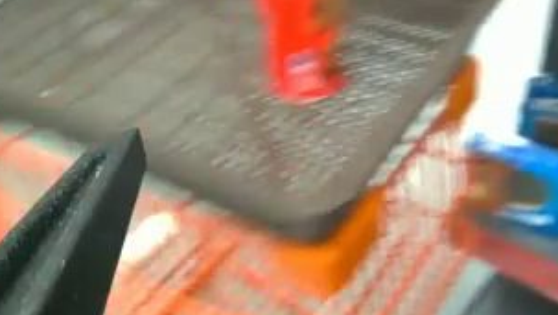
[request] checking depth order, the spot at (391, 15) or the spot at (229, 118) nearer the camera?
[reply] spot at (229, 118)
[request] Please tell me whether the spot at (536, 177) or the spot at (304, 139) is farther from the camera.
[reply] spot at (536, 177)
[request] Could you work out the distance between the spot at (391, 15) and the spot at (155, 81), in centimeters? Number only.
[reply] 23.1
[request] Give the depth of the spot at (483, 220) relative to the camera. Give it in centimeters. Number only.
[reply] 73.9
[request] Does the gap between the lens and the spot at (181, 177) exceed 30 centimetres?
[reply] Yes
[request] What's the straight distance from the spot at (304, 139) over to the spot at (229, 118), in centimeters? Number only.
[reply] 7.0
[request] Estimate the distance between the camera and the spot at (155, 81). Give it in centimeters. Number only.
[reply] 55.7
